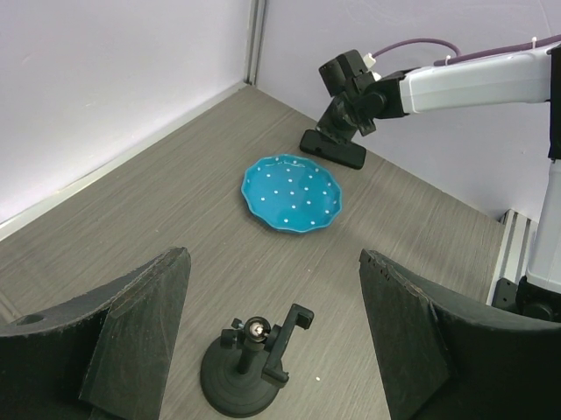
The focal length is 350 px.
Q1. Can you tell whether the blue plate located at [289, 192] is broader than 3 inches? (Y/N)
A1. Y.

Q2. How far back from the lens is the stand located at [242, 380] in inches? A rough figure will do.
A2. About 18 inches.

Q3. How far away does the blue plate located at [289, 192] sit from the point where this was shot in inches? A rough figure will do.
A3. About 27 inches.

